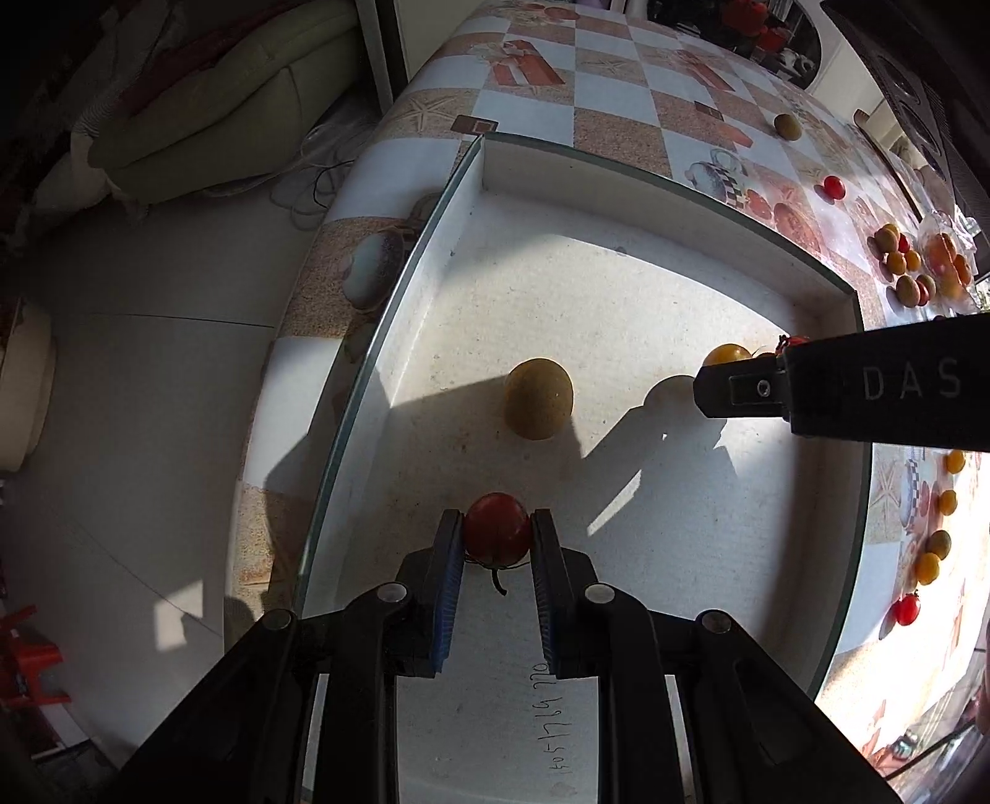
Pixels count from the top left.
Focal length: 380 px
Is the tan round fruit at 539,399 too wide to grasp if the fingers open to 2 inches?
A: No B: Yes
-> A
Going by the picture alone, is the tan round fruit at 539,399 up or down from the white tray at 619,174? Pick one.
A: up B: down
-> B
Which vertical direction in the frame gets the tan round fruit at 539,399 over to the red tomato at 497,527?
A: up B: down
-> B
